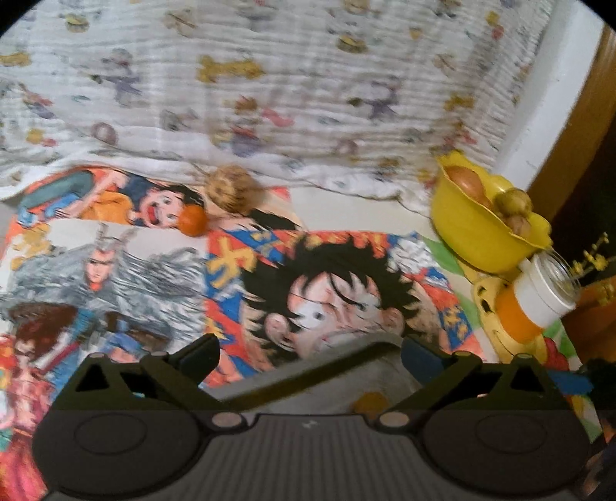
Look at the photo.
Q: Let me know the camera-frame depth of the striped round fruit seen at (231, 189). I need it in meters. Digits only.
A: 0.289
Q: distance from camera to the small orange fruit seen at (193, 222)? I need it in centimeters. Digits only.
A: 26.7
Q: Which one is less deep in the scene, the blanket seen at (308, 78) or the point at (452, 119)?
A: blanket seen at (308, 78)
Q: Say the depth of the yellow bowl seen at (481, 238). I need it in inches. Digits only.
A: 12.3
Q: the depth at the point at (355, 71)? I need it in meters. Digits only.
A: 0.271
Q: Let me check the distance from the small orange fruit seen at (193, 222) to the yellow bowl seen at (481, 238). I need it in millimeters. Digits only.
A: 337
